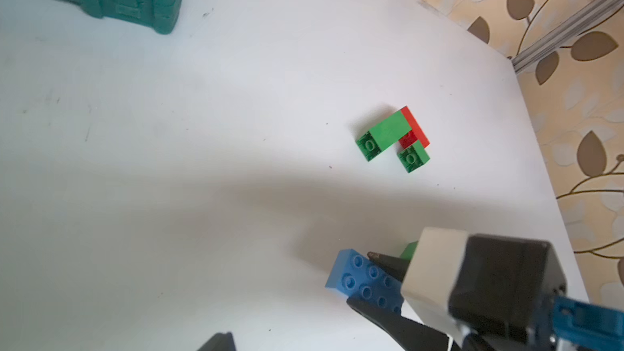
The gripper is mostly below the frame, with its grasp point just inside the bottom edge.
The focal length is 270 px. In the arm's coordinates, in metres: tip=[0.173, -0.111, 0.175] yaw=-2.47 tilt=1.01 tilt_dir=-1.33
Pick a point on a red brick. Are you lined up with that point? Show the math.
Red brick: at (416, 126)
Spot straight below the gripper: (240, 331)
Error right in the image ≈ 0.195 m
Error up in the image ≈ 0.246 m
Image right, in the arm's axes = (cos(yaw), sin(yaw)) = (cos(-2.47), sin(-2.47)) = (-0.783, -0.622)
Image up, in the arm's axes = (-sin(yaw), cos(yaw)) = (0.622, -0.783)
Move = error right × image right + error up × image up = 0.195 × (-0.783, -0.622) + 0.246 × (0.622, -0.783) = (0.000, -0.314) m
Target = tip + move = (0.173, -0.111) + (0.000, -0.314) = (0.173, -0.425) m
Distance to move = √(0.000² + (-0.314)²) = 0.314 m
Lined up (within 0.02 m)? 0.314 ≥ 0.02, so no
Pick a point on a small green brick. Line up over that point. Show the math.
Small green brick: at (413, 157)
Spot straight below the gripper: (240, 331)
Error right in the image ≈ 0.196 m
Error up in the image ≈ 0.203 m
Image right, in the arm's axes = (cos(yaw), sin(yaw)) = (cos(-2.47), sin(-2.47)) = (-0.783, -0.622)
Image up, in the arm's axes = (-sin(yaw), cos(yaw)) = (0.622, -0.783)
Move = error right × image right + error up × image up = 0.196 × (-0.783, -0.622) + 0.203 × (0.622, -0.783) = (-0.027, -0.281) m
Target = tip + move = (0.173, -0.111) + (-0.027, -0.281) = (0.146, -0.392) m
Distance to move = √((-0.027)² + (-0.281)²) = 0.282 m
Lined up already (within 0.02 m)? 0.282 ≥ 0.02, so no
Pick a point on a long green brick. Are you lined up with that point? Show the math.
Long green brick: at (389, 128)
Spot straight below the gripper: (240, 331)
Error right in the image ≈ 0.146 m
Error up in the image ≈ 0.224 m
Image right, in the arm's axes = (cos(yaw), sin(yaw)) = (cos(-2.47), sin(-2.47)) = (-0.783, -0.622)
Image up, in the arm's axes = (-sin(yaw), cos(yaw)) = (0.622, -0.783)
Move = error right × image right + error up × image up = 0.146 × (-0.783, -0.622) + 0.224 × (0.622, -0.783) = (0.025, -0.266) m
Target = tip + move = (0.173, -0.111) + (0.025, -0.266) = (0.198, -0.377) m
Distance to move = √(0.025² + (-0.266)²) = 0.267 m
Lined up (within 0.02 m)? 0.267 ≥ 0.02, so no
